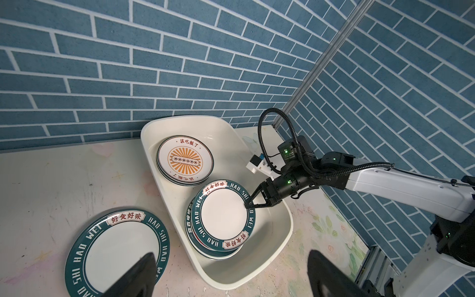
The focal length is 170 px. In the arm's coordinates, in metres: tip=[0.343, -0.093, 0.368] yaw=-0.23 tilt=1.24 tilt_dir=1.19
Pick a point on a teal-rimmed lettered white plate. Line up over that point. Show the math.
Teal-rimmed lettered white plate: pixel (129, 233)
Going straight down, the gripper lands: below the image
Error right in the image ≈ -0.099 m
Error up in the image ≈ 0.123 m
Image right, in the arm's axes = (cos(yaw), sin(yaw)) = (cos(-0.23), sin(-0.23)) = (0.974, -0.228)
Image up, in the arm's axes = (-sin(yaw), cos(yaw)) = (0.228, 0.974)
Move = error right · image right + error up · image up = -0.099 · (0.974, -0.228) + 0.123 · (0.228, 0.974) = (-0.068, 0.142) m
Goal = tip + move = (0.343, -0.093) + (-0.068, 0.142) = (0.275, 0.049) m
Distance to move = √((-0.068)² + 0.142²) = 0.157 m
Lined up to begin with (within 0.02 m)? 0.157 ≥ 0.02, so no
